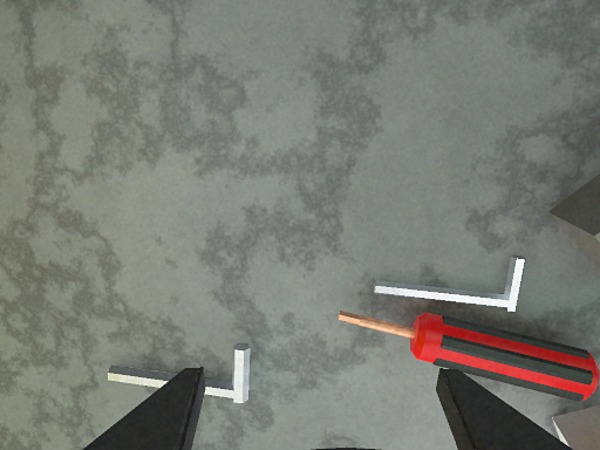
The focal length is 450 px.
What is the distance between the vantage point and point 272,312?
0.757 feet

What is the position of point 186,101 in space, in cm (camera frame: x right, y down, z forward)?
(-5.3, -5.8, 21.3)

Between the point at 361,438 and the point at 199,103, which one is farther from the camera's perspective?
the point at 361,438

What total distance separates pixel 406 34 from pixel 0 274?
24.4 cm

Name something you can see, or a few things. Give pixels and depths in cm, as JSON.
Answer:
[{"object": "hex key", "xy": [462, 294], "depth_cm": 20.8}, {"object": "screwdriver", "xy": [495, 354], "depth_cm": 19.4}]

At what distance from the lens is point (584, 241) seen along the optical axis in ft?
0.59

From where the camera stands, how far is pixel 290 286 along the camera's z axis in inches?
8.90

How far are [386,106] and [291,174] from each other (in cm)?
5.3

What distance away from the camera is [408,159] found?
0.668 feet

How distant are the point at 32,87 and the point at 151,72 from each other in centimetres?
6.3

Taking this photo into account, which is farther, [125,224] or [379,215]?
[125,224]

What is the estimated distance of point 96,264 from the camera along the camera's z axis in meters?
0.24

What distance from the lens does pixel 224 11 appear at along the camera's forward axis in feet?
0.66

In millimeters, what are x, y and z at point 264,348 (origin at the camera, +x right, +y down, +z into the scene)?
(-19, 64, 236)

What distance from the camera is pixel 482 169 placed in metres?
0.20

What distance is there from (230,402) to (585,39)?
0.781ft

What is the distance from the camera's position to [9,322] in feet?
0.84
